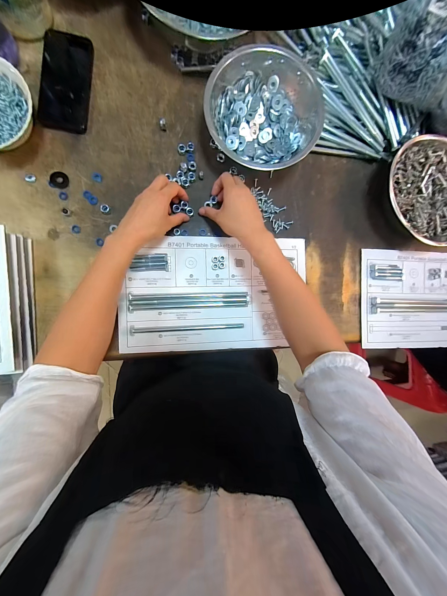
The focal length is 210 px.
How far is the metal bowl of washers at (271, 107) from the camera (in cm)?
39.2
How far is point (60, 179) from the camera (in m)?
0.38
